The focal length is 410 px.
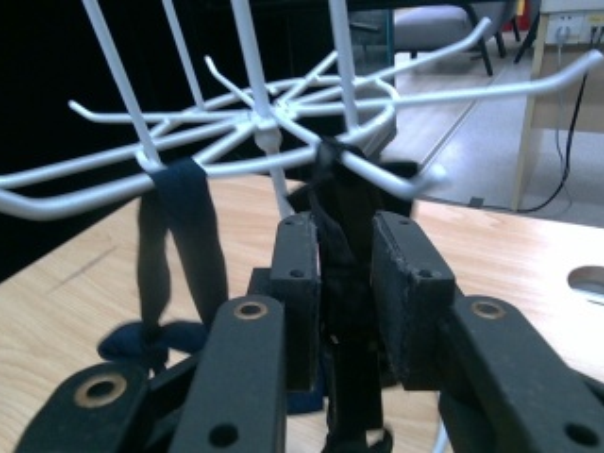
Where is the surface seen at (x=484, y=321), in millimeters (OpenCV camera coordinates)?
(30, 16, 66)

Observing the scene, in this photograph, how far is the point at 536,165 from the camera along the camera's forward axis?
167.1 centimetres

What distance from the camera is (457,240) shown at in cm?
39.5

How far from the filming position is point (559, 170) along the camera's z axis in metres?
1.635

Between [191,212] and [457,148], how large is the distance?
2.040 meters

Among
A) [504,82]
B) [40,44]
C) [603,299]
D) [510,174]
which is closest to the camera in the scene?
[603,299]

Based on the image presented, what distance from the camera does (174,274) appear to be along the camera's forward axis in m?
0.419

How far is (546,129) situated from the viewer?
1.412 m

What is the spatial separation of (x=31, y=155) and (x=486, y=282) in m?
0.827

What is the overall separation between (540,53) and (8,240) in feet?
4.631

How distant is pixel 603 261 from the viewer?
34.3 centimetres

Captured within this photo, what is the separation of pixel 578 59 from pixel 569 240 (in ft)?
3.445

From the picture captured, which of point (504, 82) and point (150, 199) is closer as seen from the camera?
point (150, 199)

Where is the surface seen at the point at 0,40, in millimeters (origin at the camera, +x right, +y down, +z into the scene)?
(-520, -322, 717)

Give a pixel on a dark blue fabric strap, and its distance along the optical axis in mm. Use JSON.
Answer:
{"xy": [182, 234], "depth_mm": 119}

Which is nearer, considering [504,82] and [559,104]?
[559,104]

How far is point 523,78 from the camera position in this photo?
8.654 ft

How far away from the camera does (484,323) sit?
6.6cm
